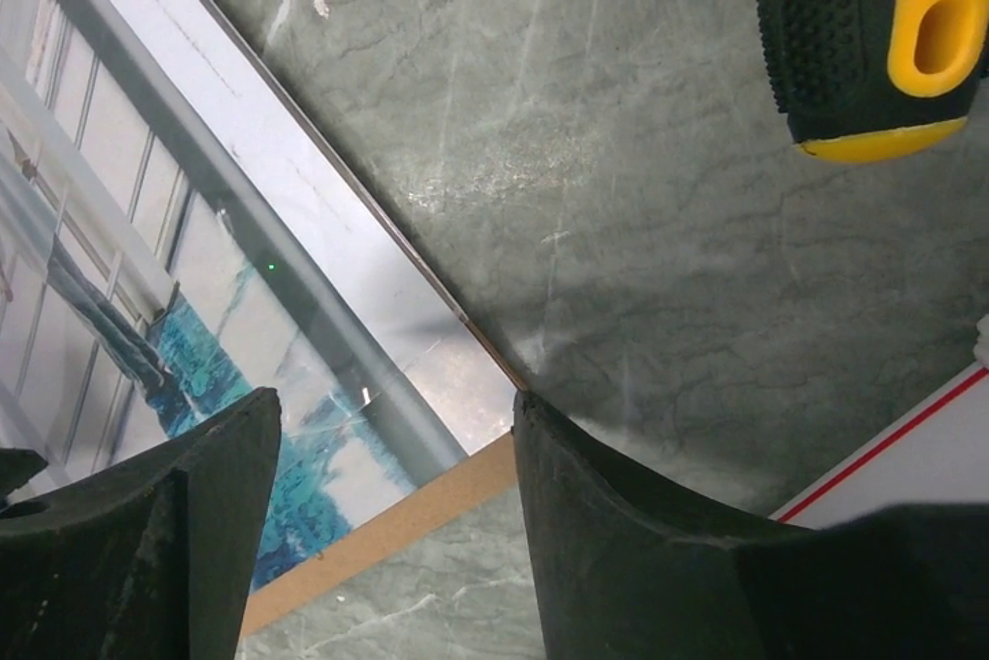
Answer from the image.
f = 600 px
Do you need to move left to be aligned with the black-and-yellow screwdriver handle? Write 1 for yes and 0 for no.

0

